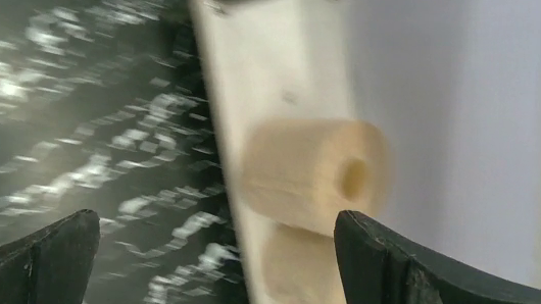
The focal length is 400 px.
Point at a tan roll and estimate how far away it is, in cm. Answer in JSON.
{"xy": [309, 168], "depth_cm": 37.0}
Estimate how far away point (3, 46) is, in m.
0.335
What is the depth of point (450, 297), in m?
0.072
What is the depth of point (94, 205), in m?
0.401
